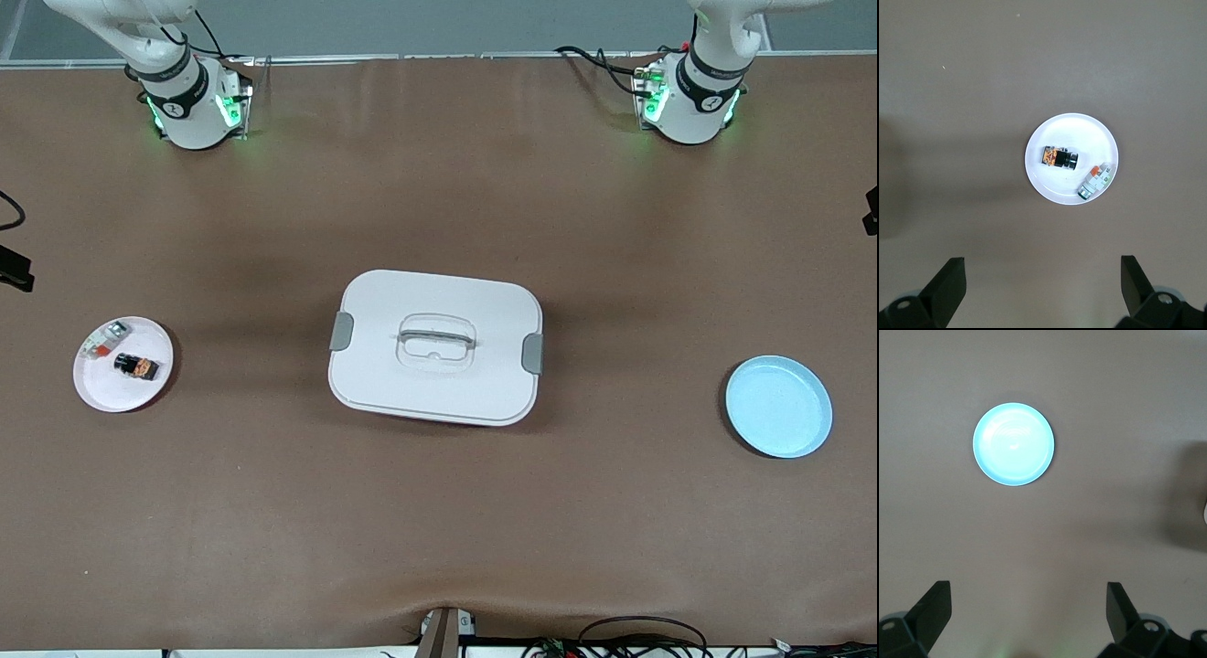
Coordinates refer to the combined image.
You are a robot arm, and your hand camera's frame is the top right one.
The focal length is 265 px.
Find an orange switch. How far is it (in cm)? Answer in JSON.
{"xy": [1060, 158], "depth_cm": 50.9}
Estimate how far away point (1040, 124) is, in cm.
52.3
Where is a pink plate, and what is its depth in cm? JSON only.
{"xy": [1072, 130], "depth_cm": 52.5}
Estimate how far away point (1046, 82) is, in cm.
50.6
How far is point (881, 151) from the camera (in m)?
0.517
